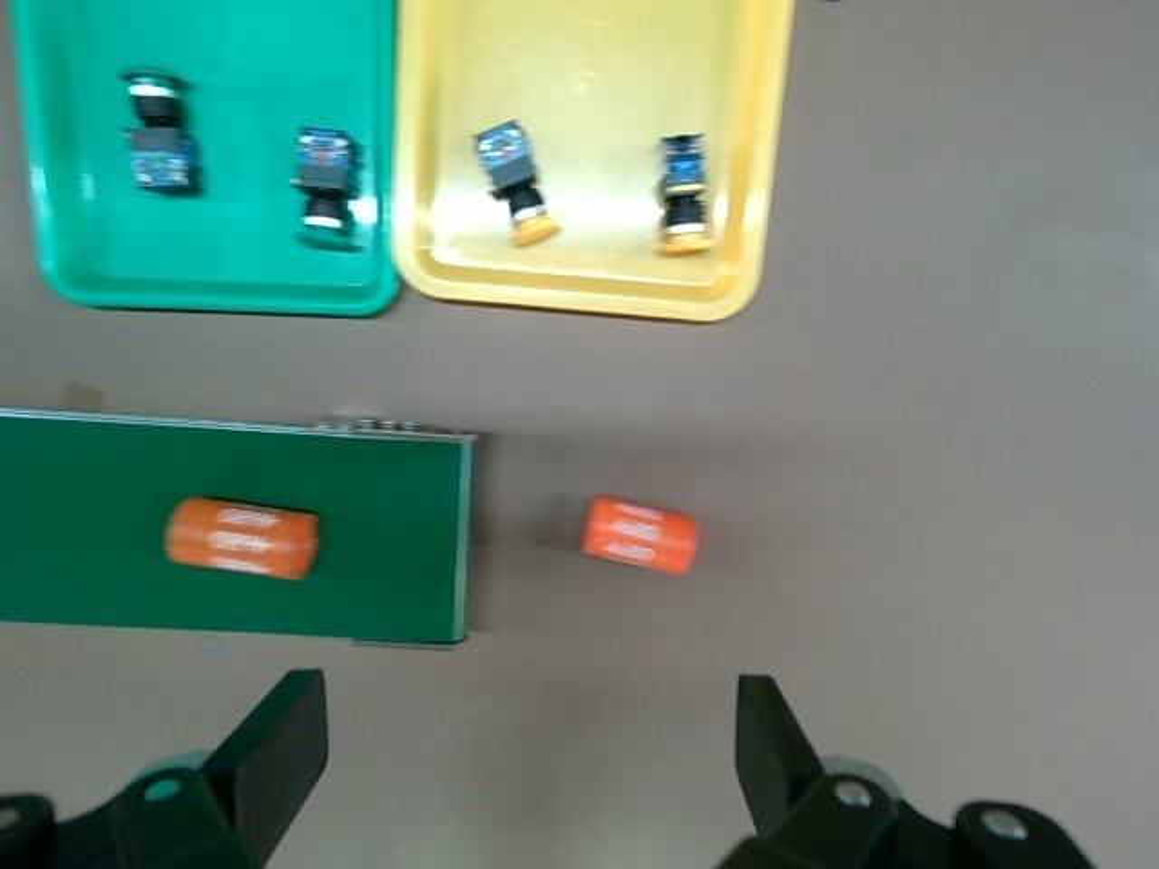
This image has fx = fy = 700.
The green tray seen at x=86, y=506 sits 48.1 cm from the camera.
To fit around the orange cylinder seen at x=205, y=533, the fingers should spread 4.5 cm.
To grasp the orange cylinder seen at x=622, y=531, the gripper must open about 4.4 cm.
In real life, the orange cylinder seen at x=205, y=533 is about 10.2 cm long.
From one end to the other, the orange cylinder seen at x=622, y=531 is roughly 8.5 cm.
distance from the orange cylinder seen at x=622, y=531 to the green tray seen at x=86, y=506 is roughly 37.8 cm
